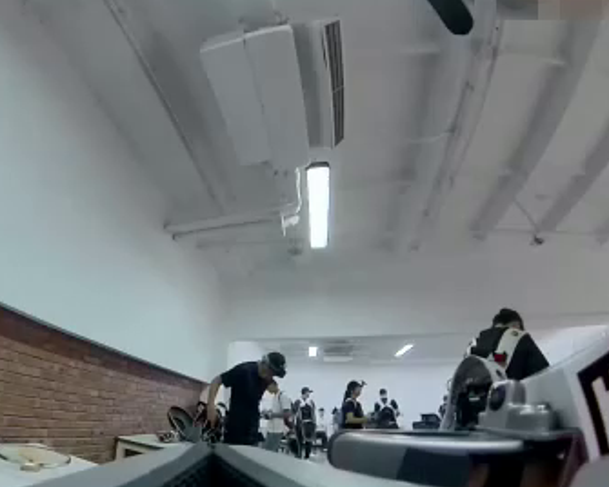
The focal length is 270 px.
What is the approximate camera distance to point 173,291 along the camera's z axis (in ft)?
8.496

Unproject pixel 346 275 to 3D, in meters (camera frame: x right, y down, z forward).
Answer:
(0.631, 0.462, 4.292)

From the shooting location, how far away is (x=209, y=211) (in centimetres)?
302.5

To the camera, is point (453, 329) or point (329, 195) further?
point (453, 329)

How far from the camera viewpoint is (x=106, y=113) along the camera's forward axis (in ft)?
5.871

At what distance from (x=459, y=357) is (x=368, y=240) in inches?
104.30

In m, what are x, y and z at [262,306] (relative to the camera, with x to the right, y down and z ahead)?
(-0.588, 0.914, 3.995)

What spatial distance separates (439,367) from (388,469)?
5.329 m

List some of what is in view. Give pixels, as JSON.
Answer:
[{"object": "lid", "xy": [29, 460]}]

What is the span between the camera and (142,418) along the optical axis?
1.837 m

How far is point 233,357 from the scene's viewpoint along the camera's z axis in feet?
12.472

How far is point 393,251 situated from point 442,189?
1.496 m

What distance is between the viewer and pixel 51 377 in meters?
1.017

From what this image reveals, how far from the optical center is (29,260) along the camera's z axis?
954mm

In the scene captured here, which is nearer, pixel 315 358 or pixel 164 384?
pixel 164 384

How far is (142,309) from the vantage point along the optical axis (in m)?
1.974

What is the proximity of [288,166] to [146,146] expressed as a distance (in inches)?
49.43

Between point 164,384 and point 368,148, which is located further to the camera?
point 368,148
